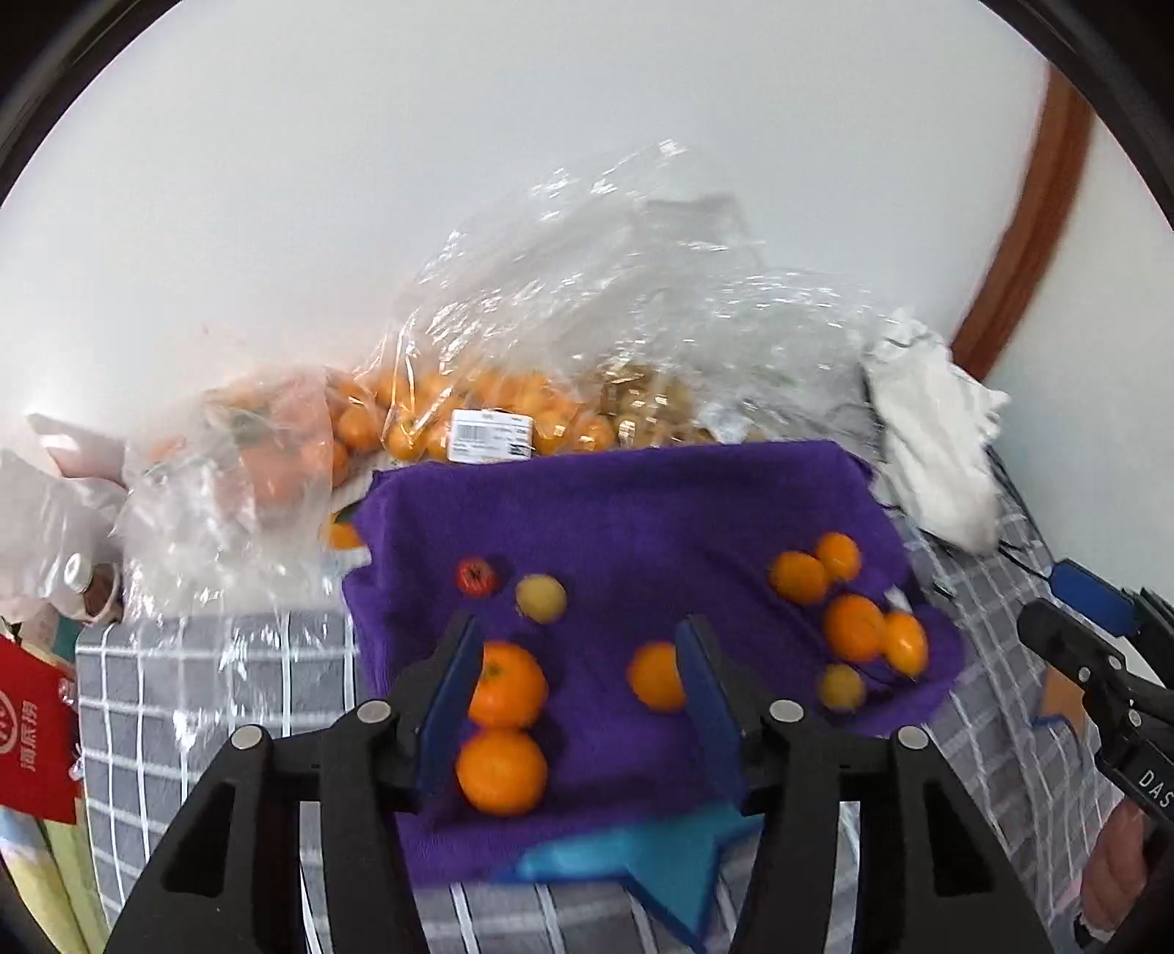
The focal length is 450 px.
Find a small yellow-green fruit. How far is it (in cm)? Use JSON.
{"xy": [540, 597], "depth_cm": 23.8}
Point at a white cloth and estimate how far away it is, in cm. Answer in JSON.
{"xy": [939, 419], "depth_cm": 29.4}
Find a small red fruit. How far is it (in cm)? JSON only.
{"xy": [475, 574], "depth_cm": 24.3}
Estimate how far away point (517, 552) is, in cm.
27.3
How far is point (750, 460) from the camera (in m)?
0.306
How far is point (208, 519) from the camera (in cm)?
20.9
